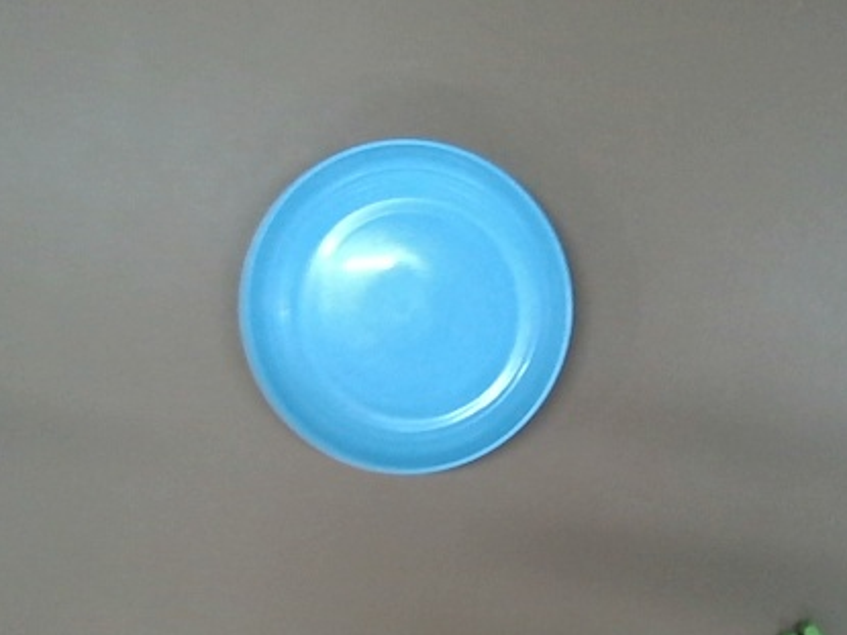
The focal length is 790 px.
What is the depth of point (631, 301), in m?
0.50
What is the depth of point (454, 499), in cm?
52.1
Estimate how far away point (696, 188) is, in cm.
48.3
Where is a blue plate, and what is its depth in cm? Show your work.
Location: (405, 280)
Edges: (288, 188), (524, 424)
Span in pixels = √((524 − 288)² + (424 − 188)²) = 334 px
Physical span ≈ 20.0 cm
Distance = focal length × physical span ÷ span in pixels = 790 × 20.0 ÷ 334 = 47.3 cm
